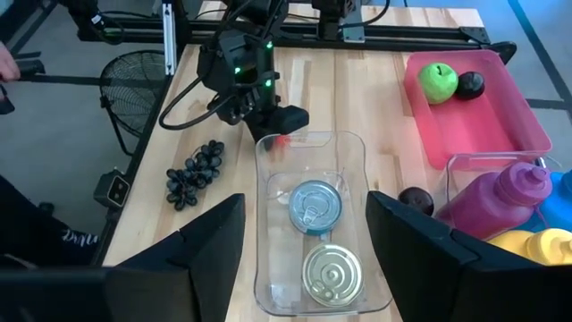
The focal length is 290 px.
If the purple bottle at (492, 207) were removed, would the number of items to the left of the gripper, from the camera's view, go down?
no
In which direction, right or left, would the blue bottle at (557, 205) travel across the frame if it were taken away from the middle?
right
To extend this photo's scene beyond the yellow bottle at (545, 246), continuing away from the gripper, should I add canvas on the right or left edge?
right
